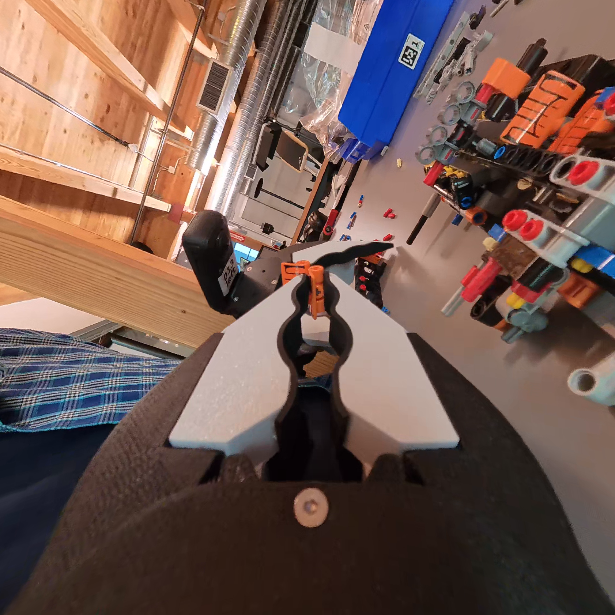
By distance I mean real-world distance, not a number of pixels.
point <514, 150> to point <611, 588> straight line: 12 cm
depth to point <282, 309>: 10 cm
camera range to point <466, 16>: 34 cm
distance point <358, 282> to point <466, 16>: 35 cm
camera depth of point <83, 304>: 78 cm
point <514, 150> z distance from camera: 10 cm
